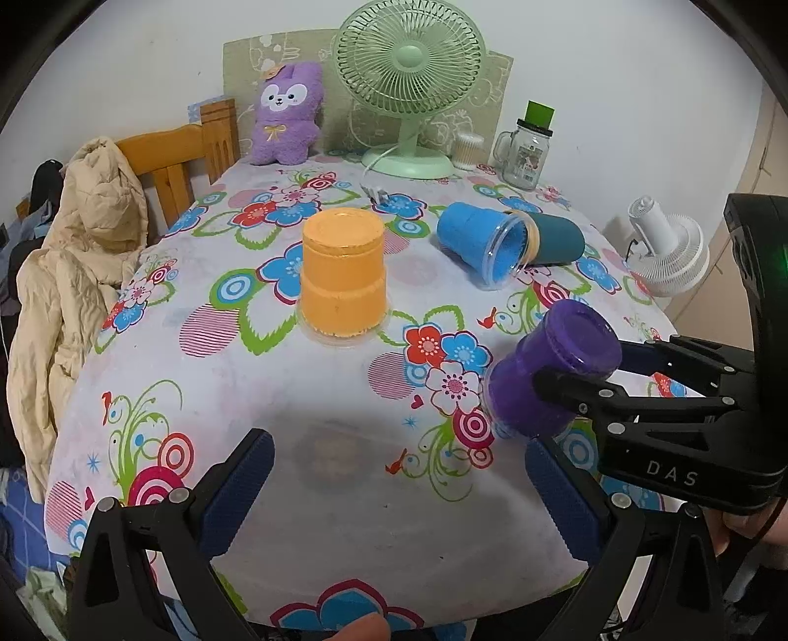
Let's figure out how wide the orange cup at (343,272) is.
2.2 inches

From where the camera stands, is the purple plush toy or the orange cup at (343,272) closer?
the orange cup

Report the longest visible dimension of the orange cup at (343,272).
3.6 inches

